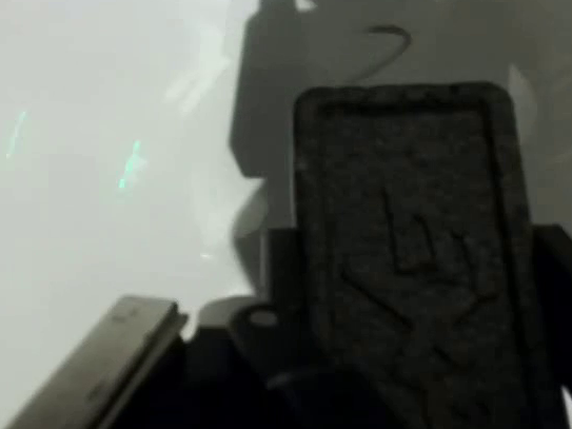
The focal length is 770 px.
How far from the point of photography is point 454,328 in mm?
148

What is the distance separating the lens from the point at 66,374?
10.8 cm

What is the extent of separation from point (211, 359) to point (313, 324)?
3.0cm

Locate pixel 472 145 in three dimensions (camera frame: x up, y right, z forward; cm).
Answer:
(1.5, 4.0, 16.8)

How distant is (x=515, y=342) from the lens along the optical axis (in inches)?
5.84

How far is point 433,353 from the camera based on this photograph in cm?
14.6

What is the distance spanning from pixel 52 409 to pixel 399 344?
70 millimetres

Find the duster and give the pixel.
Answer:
(411,164)

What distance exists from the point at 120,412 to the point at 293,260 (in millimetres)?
54

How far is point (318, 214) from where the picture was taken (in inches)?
6.11

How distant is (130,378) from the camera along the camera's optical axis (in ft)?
0.35

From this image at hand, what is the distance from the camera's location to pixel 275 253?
0.483 ft

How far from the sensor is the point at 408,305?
149mm

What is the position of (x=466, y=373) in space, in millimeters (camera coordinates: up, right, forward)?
(-30, 33, 145)

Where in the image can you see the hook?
(402,38)
